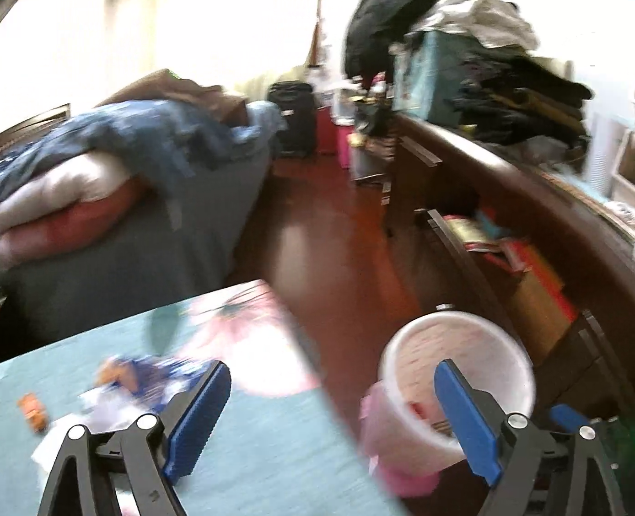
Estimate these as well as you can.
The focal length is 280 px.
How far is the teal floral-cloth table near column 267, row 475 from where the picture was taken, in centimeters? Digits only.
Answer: 15.1
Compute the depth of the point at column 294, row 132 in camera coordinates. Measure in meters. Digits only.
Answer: 2.419
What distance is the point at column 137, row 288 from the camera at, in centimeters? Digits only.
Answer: 45.6
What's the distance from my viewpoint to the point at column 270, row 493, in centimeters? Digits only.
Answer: 13.9
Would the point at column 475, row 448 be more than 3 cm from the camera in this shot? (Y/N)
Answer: Y
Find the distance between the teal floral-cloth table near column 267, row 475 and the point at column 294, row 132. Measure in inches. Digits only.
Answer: 103.5
